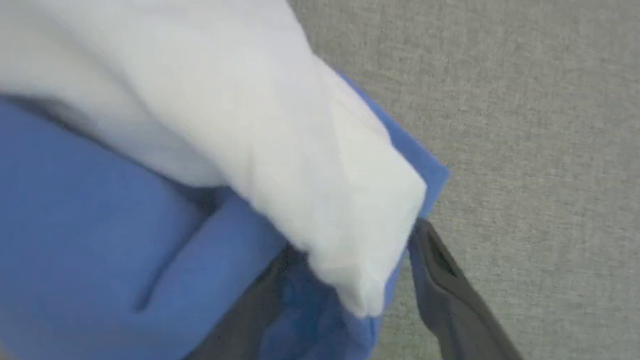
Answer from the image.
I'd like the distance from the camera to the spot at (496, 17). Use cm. ~13.5 cm
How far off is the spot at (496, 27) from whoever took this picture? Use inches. ~5.3 in
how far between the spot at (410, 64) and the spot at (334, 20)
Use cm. ~3.4 cm
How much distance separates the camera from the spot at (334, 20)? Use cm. ~13.4 cm
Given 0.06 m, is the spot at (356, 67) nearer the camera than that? no
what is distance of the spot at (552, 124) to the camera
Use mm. ~133 mm
